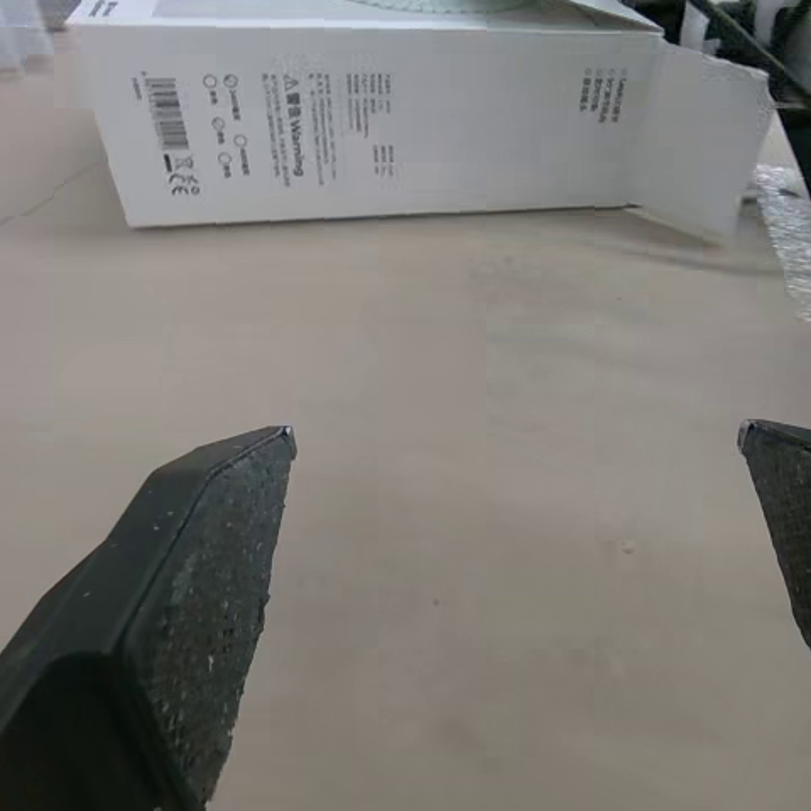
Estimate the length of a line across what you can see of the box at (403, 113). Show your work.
Actual size ~ 29.1 cm
Endpoints: (95, 106), (767, 122)
Size in the image = sqrt((767 - 95)**2 + (122 - 106)**2) = 672 px
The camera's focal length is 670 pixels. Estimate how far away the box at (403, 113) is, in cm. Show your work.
Depth = focal length * actual size / size in the image = 670 * 29.1 / 672 = 29.0 cm
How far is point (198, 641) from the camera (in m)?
0.066
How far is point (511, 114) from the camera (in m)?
0.310
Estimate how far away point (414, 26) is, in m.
0.274
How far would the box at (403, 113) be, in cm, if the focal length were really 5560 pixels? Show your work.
Depth = focal length * actual size / size in the image = 5560 * 29.1 / 672 = 240.8 cm
